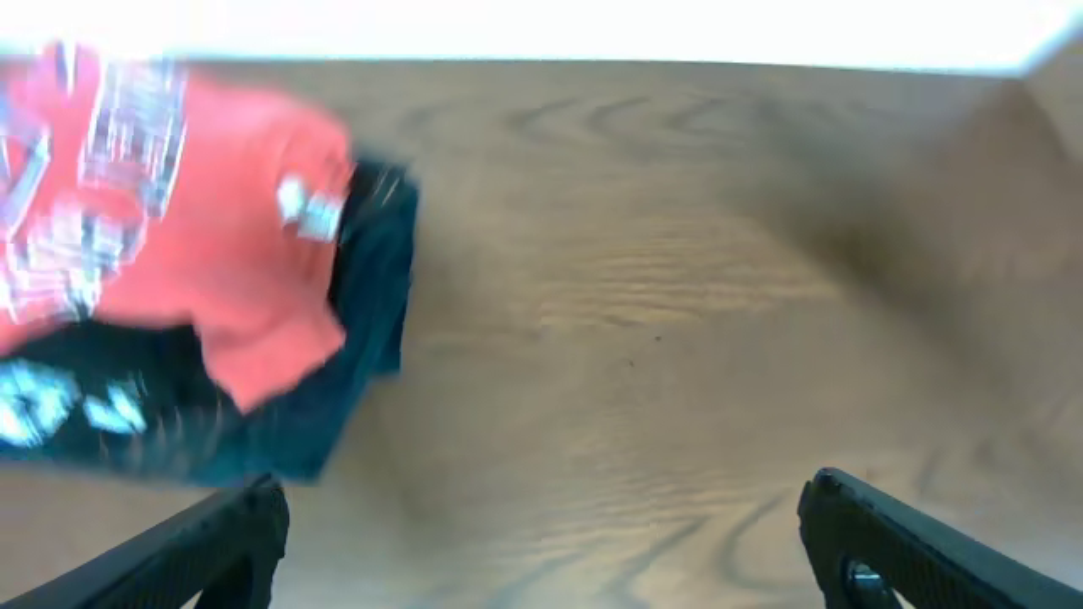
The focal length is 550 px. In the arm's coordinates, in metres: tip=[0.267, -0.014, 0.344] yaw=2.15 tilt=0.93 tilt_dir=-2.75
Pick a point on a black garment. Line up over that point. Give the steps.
Black garment: at (114, 405)
Spot straight below the gripper: (421, 552)
Error right in the image ≈ -0.203 m
Error up in the image ≈ 0.079 m
Image right, in the arm's axes = (cos(yaw), sin(yaw)) = (cos(2.15), sin(2.15)) = (-0.547, 0.837)
Image up, in the arm's axes = (-sin(yaw), cos(yaw)) = (-0.837, -0.547)
Move = error right × image right + error up × image up = -0.203 × (-0.547, 0.837) + 0.079 × (-0.837, -0.547) = (0.045, -0.213) m
New position = tip + move = (0.267, -0.014) + (0.045, -0.213) = (0.312, -0.227) m
Length of the move = √(0.045² + (-0.213)²) = 0.218 m
Lined up to begin with (within 0.02 m)? 0.218 ≥ 0.02, so no
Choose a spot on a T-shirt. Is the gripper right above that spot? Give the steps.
T-shirt: at (175, 171)
Spot straight below the gripper: (421, 552)
Error right in the image ≈ -0.181 m
Error up in the image ≈ 0.209 m
Image right, in the arm's axes = (cos(yaw), sin(yaw)) = (cos(2.15), sin(2.15)) = (-0.547, 0.837)
Image up, in the arm's axes = (-sin(yaw), cos(yaw)) = (-0.837, -0.547)
Move = error right × image right + error up × image up = -0.181 × (-0.547, 0.837) + 0.209 × (-0.837, -0.547) = (-0.076, -0.266) m
New position = tip + move = (0.267, -0.014) + (-0.076, -0.266) = (0.191, -0.280) m
Length of the move = √((-0.076)² + (-0.266)²) = 0.277 m
Lined up (within 0.02 m)? 0.277 ≥ 0.02, so no
